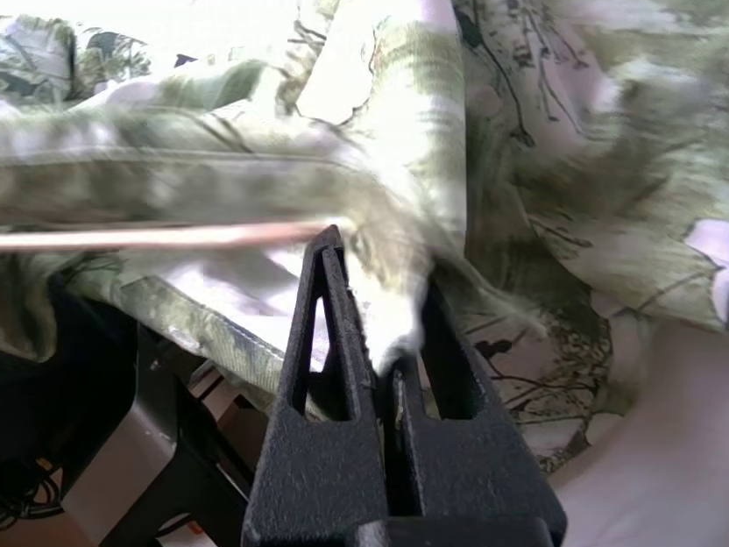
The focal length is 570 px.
> Give me the depth of the surface at (24, 379). No need to be exact. Tell me briefly.
Close to 38 centimeters.
> Less than 10 centimeters from the camera: is that where the surface at (707, 465) is?
nope
> nearer the camera? the surface at (206, 500) or the surface at (680, 348)
Tell me briefly.
Looks like the surface at (680, 348).
> So how far away from us is the surface at (119, 451) in this picture? No need to be exact. Answer in a sentence.
I'd say 44 centimeters.
> From the camera, how far is the surface at (31, 381)? No need to be exact. Answer in a sentence.
Its depth is about 38 centimeters.
> From where this photo was taken, how far away is the surface at (108, 318)? No need to be exact. Tell me briefly.
Looks like 46 centimeters.
